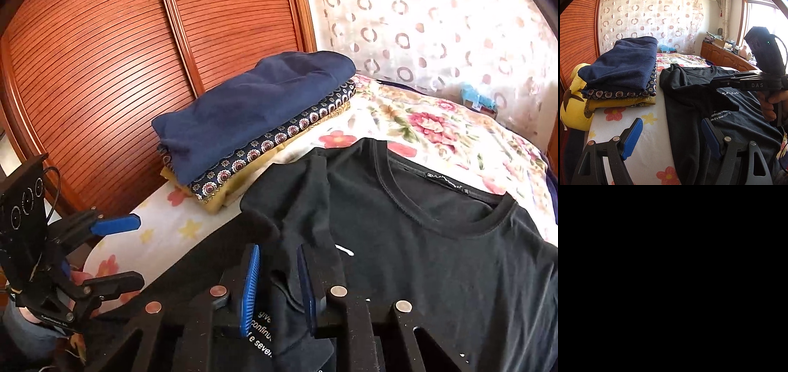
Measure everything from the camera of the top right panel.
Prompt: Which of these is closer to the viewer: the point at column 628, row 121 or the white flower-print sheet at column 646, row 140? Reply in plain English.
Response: In the comparison between the point at column 628, row 121 and the white flower-print sheet at column 646, row 140, the closer to the camera is the white flower-print sheet at column 646, row 140.

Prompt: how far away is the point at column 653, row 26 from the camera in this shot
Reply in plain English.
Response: Along the camera's viewing axis, the point at column 653, row 26 is 60.7 inches out.

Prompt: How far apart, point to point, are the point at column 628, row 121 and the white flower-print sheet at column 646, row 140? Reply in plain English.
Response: The segment joining the point at column 628, row 121 and the white flower-print sheet at column 646, row 140 has a length of 2.1 inches.

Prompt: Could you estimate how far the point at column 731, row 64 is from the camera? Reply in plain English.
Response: The point at column 731, row 64 is at a depth of 54.3 inches.

